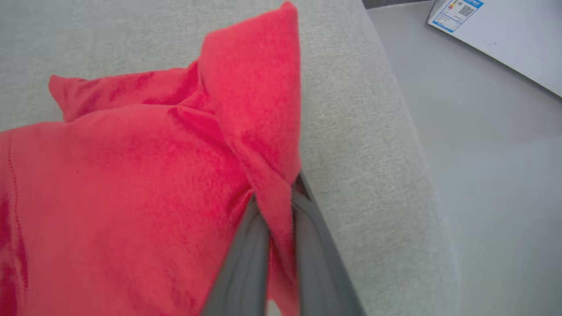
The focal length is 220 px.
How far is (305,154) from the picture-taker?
0.554 ft

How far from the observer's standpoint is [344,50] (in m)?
0.199

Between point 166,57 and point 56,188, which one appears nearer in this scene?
point 56,188

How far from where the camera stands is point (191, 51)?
180 mm

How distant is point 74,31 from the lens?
17.9 cm

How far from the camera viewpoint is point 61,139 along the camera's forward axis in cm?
14.0

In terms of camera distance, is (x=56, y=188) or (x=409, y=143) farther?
(x=409, y=143)

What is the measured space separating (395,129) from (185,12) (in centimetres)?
21.6

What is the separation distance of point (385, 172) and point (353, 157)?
29 mm

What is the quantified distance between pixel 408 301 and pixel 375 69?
0.639 ft

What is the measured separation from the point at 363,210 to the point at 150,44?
0.737 feet

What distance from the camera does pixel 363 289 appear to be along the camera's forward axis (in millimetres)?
152

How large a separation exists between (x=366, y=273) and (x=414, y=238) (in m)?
0.048

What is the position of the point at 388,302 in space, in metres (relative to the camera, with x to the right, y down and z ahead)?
(0.079, 0.108, 0.152)

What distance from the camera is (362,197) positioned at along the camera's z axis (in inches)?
6.62

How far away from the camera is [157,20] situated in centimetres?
18.7

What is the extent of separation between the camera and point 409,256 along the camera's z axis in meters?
0.161

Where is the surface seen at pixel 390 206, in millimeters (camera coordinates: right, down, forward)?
(88, 41, 168)

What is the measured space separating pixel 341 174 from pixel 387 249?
6.6 cm

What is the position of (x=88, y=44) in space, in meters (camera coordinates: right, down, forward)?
(-0.165, -0.095, 0.175)
